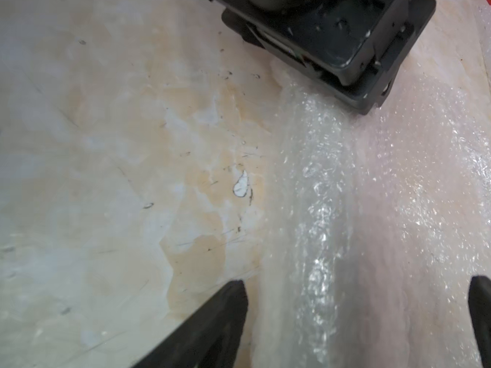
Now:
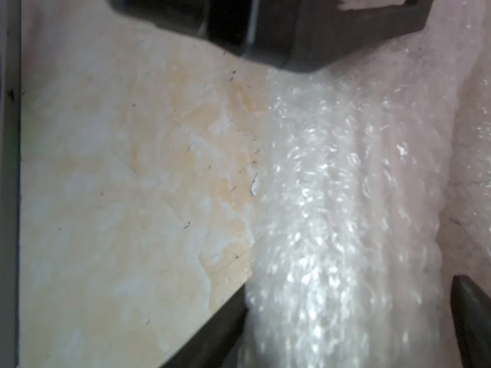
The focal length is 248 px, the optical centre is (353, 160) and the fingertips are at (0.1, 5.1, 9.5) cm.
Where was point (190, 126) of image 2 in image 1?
[169, 102]
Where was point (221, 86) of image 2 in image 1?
[214, 79]
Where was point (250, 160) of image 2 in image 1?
[237, 162]
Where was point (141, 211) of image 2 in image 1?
[75, 173]
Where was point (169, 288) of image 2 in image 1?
[111, 271]
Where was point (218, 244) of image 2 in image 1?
[187, 233]
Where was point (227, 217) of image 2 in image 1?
[203, 209]
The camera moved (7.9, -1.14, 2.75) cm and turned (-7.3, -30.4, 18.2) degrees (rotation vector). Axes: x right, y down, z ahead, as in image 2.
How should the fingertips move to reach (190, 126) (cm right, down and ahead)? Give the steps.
Match in image 1: (169, 102)
Lens distortion: small
Corrected for the turn = (169, 102) rotated by (7.3, 30.4, -18.2) degrees = (312, 115)
Parallax in x = 312 - 190 = 122 px
Pixels from centre = 312 - 353 = -41 px
Depth = (focal length * move right - pixels from centre * move ahead) / parallax = (248 * 7.9 - (-41) * 2.75) / 122 = (1959.2 - (-112.75)) / 122 = 2071.95 / 122 = 17.0 cm
Right of the camera: about -11.3 cm
Down from the camera: about -2.1 cm
From the fingertips = (right, down, depth) - fingertips = (-11.3, -2.1, 17.0) - (0.1, 5.1, 9.5) = (-11.4, -7.2, 7.5) cm
Between the fingers? no
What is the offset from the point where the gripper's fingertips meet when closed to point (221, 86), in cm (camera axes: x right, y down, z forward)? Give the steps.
Match in image 1: (214, 79)
Lens distortion: small
Corrected for the turn = (214, 79) rotated by (7.3, 30.4, -18.2) degrees = (334, 81)
Parallax in x = 334 - 221 = 113 px
Pixels from centre = 334 - 353 = -19 px
Depth = (focal length * move right - pixels from centre * move ahead) / parallax = (248 * 7.9 - (-19) * 2.75) / 113 = (1959.2 - (-52.25)) / 113 = 2011.45 / 113 = 17.8 cm
Right of the camera: about -9.5 cm
Down from the camera: about -4.9 cm
From the fingertips = (right, down, depth) - fingertips = (-9.5, -4.9, 17.8) - (0.1, 5.1, 9.5) = (-9.6, -10.0, 8.3) cm
Between the fingers? no
